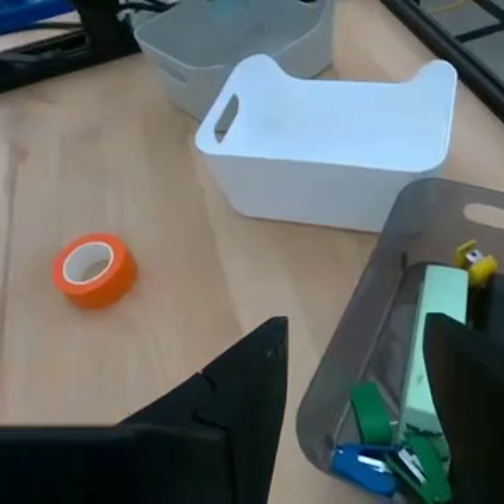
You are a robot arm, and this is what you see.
How far away along the pointing direction is the orange roll at [95, 270] from the gripper fingertips, in centimetres? Reply in plain English. Answer: Depth-wise, along the approach, the orange roll at [95, 270] lies in front of the fingers by 26.0 cm.
Give the lateral move that would center the gripper on the orange roll at [95, 270]. Answer in centimetres. Reply in plain English. Answer: Lining my fingers up with the orange roll at [95, 270] takes a sideways move of 19.5 cm to the left.
